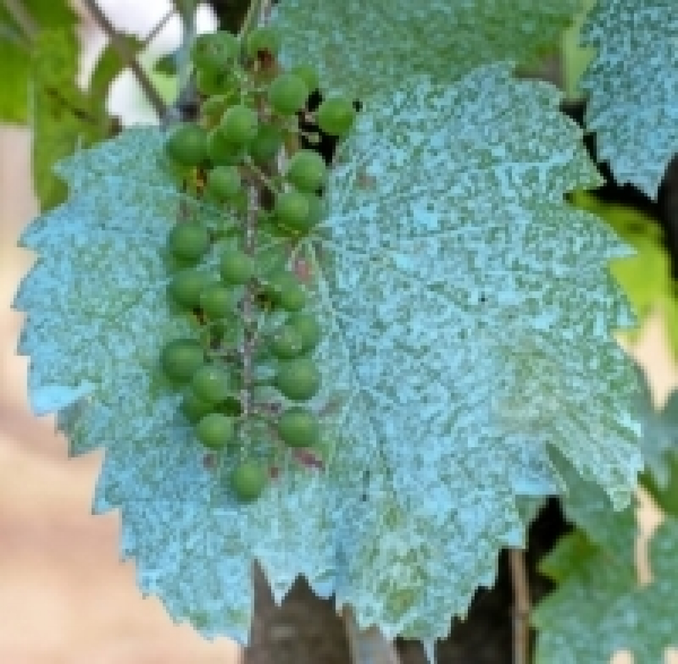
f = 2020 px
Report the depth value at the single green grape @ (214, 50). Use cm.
44.2 cm
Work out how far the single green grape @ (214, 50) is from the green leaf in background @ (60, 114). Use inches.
6.6 in
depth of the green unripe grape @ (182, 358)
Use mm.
430 mm
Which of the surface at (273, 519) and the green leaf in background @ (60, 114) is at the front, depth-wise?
the surface at (273, 519)
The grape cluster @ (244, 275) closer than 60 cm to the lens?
yes
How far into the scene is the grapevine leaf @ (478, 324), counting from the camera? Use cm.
44.4 cm
